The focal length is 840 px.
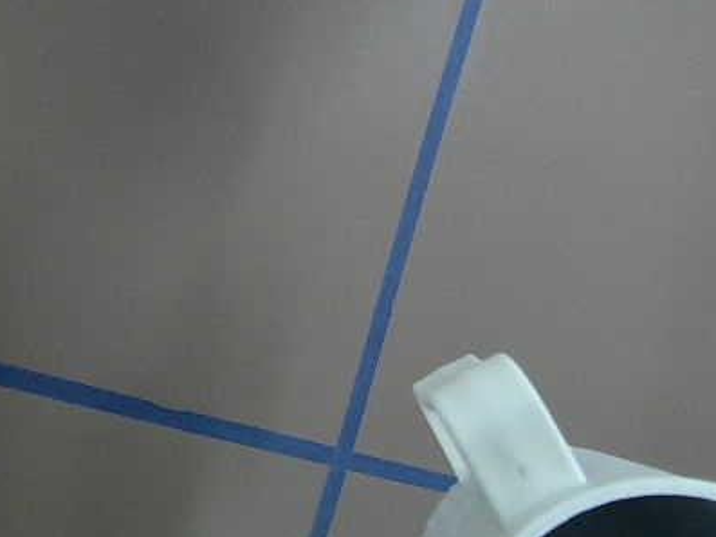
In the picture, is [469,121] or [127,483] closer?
[127,483]

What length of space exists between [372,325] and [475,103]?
136mm

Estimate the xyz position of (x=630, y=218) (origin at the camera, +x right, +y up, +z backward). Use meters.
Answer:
(0.165, 0.030, -0.502)

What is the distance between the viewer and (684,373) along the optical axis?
52.1 centimetres

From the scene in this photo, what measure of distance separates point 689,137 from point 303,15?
0.841 feet

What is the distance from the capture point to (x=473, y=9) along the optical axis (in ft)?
1.508

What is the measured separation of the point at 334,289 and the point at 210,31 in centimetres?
14.3

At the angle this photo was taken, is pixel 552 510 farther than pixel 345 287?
No

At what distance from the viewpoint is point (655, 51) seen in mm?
505

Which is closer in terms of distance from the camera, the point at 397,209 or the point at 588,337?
the point at 397,209

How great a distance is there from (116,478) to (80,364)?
0.057m

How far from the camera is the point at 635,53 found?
0.500m

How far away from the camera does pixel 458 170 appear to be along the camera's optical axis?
46.0cm

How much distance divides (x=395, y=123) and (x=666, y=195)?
0.607 ft

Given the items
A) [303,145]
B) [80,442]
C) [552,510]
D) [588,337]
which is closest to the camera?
[552,510]

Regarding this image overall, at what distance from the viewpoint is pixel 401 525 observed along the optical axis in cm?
45.5

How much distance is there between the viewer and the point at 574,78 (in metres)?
0.485

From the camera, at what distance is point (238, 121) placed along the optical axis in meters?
0.416

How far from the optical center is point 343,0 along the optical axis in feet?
1.420

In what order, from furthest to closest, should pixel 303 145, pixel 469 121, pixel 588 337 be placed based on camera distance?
pixel 588 337 → pixel 469 121 → pixel 303 145

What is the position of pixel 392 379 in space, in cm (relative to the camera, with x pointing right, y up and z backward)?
(1.8, -5.9, -45.1)

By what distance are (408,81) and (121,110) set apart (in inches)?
5.89

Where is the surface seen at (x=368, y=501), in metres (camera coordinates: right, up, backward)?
(0.006, -0.124, -0.449)
